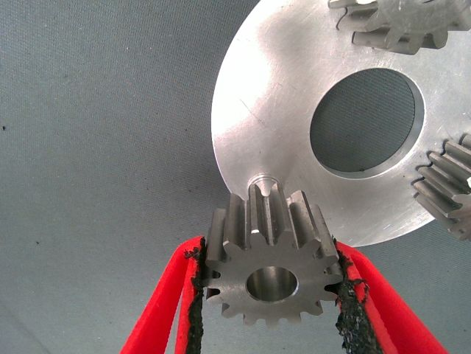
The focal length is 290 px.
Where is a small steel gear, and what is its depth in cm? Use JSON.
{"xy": [272, 258], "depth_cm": 8.0}
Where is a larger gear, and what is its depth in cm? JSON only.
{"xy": [399, 26], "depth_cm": 8.5}
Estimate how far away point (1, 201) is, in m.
0.15
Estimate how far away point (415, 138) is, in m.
0.13
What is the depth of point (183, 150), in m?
0.14
